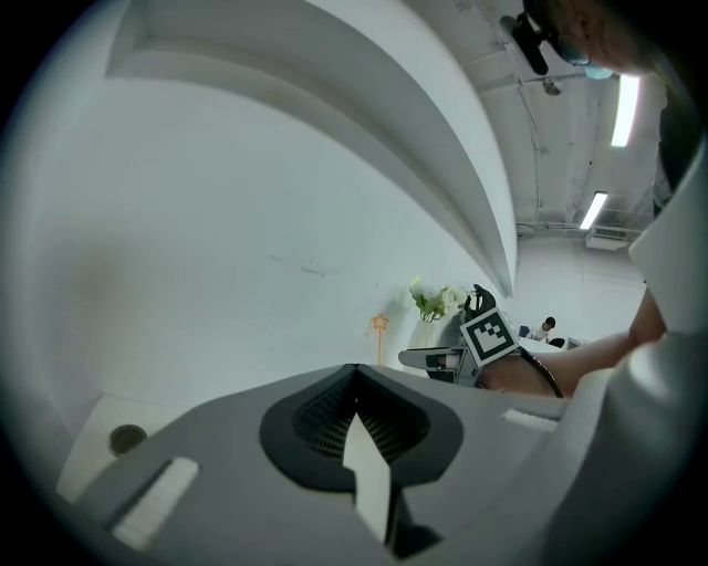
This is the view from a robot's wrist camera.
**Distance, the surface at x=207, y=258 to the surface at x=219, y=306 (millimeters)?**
approximately 77 mm

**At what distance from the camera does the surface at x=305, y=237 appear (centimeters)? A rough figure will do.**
approximately 29 cm

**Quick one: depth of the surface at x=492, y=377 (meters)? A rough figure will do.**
approximately 0.17 m

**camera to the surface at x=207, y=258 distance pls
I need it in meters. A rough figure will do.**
approximately 0.20 m

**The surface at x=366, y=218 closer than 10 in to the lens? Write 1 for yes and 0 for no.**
0

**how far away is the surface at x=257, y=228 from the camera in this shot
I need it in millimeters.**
approximately 242 mm

